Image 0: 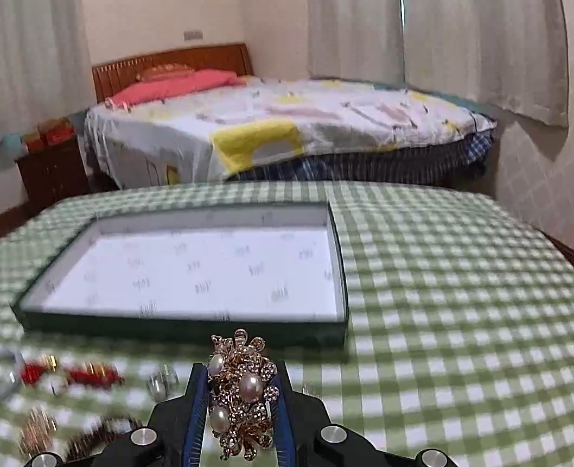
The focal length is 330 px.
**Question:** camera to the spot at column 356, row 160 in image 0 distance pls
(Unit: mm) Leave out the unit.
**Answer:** 894

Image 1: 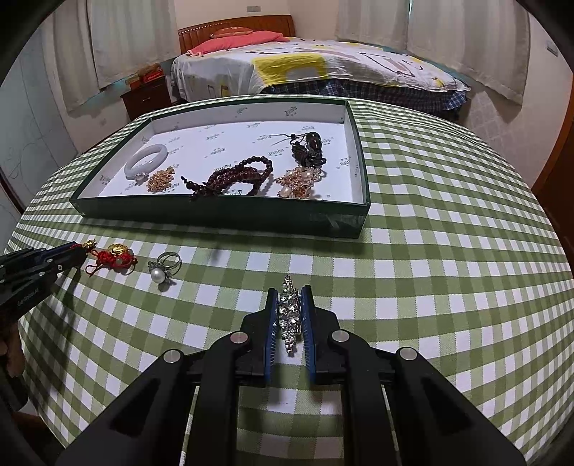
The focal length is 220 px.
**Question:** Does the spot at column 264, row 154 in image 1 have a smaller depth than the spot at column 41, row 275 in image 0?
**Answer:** Yes

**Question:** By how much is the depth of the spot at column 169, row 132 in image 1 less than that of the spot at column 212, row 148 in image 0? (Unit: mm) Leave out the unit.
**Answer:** 340

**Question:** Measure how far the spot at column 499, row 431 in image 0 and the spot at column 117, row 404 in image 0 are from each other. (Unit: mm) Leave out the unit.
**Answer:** 288

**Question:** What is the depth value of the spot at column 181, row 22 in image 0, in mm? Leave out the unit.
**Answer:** 2365

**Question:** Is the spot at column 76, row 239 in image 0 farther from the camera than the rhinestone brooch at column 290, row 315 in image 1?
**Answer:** Yes

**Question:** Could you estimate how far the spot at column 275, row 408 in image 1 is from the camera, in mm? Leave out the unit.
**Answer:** 92

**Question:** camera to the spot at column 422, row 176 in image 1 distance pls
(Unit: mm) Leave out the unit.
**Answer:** 201

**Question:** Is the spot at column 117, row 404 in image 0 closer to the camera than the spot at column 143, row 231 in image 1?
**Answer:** No

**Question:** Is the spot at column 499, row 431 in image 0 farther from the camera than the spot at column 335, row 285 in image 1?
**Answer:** Yes

